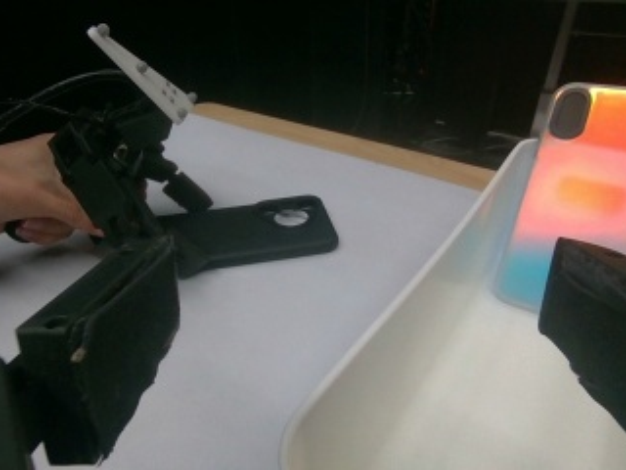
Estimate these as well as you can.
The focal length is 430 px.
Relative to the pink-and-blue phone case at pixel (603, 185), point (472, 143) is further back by 156.4cm.
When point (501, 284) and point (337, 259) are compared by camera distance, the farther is point (337, 259).
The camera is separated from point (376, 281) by 31.2cm.
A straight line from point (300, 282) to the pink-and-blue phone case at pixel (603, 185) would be 20.6cm long.
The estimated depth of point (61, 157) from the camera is 27.3cm.
